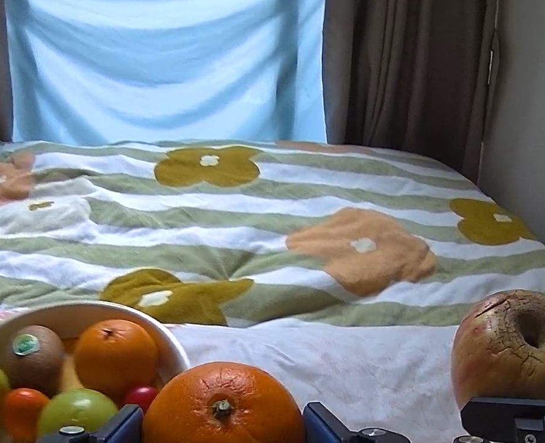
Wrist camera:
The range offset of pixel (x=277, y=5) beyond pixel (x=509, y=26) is 23.0 centimetres.
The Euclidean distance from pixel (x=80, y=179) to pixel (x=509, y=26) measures 134.8 centimetres.
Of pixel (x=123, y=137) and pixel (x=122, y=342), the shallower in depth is pixel (x=122, y=342).
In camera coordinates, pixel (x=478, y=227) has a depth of 96.3 centimetres.
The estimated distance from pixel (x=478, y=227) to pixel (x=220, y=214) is 59.2 centimetres.
